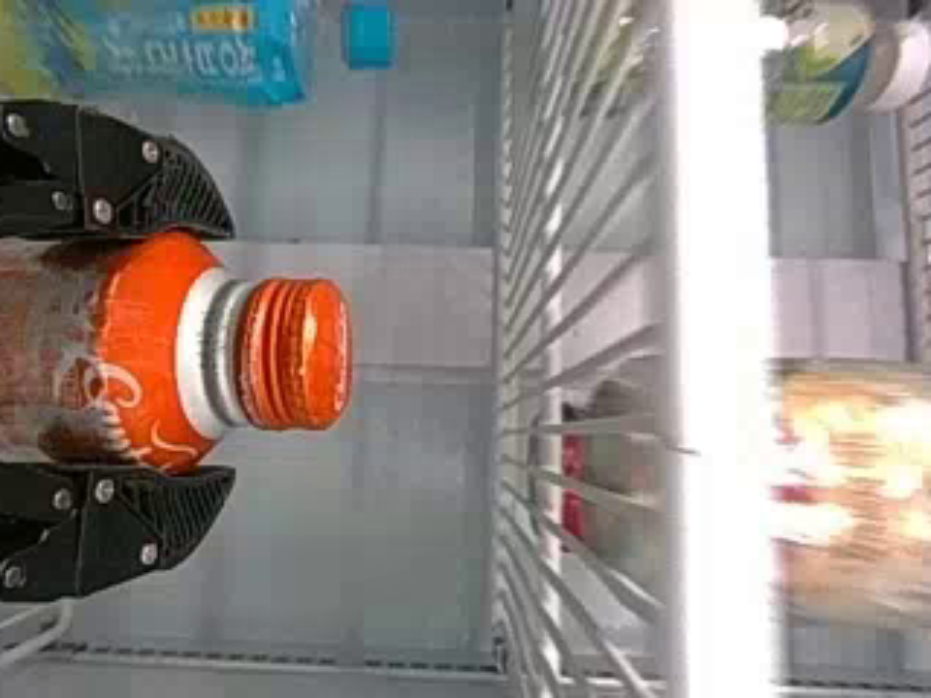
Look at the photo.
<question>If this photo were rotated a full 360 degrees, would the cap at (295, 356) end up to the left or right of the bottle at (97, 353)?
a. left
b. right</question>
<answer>b</answer>
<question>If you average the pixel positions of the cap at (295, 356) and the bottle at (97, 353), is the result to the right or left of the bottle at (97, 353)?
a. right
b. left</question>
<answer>a</answer>
